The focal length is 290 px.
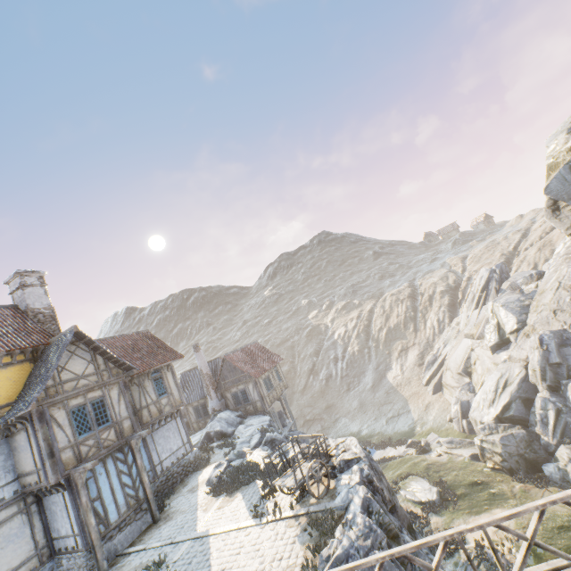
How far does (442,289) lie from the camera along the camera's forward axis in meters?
50.6

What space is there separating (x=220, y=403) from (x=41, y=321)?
15909 millimetres

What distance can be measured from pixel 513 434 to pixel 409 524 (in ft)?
45.4

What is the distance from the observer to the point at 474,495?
58.9 ft

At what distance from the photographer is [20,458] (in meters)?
12.0

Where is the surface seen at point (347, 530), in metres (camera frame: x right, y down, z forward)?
(1.73, 6.83, 7.96)

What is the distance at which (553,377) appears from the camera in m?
19.7

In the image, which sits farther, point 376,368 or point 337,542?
point 376,368

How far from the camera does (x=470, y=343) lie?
3159cm

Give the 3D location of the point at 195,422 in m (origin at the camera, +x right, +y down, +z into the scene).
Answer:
(-9.05, 13.82, 28.81)

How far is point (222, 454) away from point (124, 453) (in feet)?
22.9

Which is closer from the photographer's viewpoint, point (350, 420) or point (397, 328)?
point (350, 420)

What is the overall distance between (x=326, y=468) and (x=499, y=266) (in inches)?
1284

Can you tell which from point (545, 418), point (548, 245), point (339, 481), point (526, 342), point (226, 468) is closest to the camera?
point (339, 481)

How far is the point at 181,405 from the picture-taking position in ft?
62.6

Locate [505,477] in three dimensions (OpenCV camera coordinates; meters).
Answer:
(14.49, 12.67, 18.81)

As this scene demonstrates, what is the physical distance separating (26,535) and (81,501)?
2758 millimetres

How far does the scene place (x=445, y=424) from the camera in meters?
28.8

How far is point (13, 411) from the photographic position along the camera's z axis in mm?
11633

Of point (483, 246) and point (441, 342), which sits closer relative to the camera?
point (441, 342)

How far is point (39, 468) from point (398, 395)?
37284 millimetres

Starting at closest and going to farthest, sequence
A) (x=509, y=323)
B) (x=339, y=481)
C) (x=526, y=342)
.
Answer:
(x=339, y=481) → (x=526, y=342) → (x=509, y=323)

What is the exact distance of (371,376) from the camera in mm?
45062
